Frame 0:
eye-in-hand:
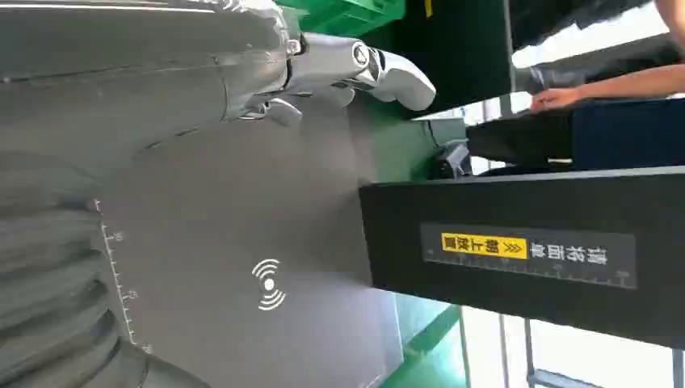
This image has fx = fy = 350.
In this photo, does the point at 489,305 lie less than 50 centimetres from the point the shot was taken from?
Yes.
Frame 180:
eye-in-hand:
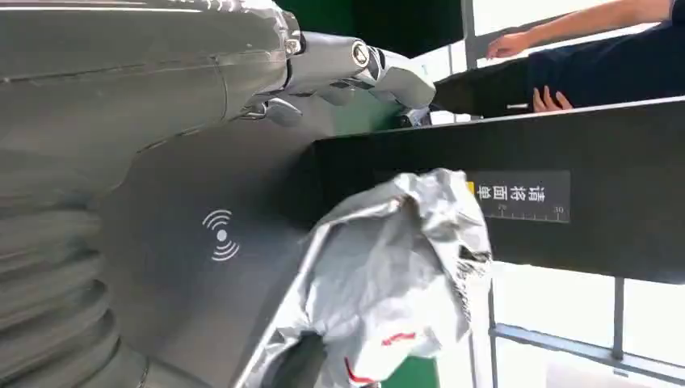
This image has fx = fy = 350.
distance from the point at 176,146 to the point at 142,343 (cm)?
~12.8 centimetres
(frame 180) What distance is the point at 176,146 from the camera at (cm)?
The camera is 23.8 centimetres from the point at 176,146.
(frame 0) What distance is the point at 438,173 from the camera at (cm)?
Roughly 41.2 centimetres from the viewpoint.
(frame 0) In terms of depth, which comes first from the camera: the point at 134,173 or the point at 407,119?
The point at 134,173 is nearer the lens.
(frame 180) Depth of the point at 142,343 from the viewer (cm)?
Maybe 21.8 centimetres.
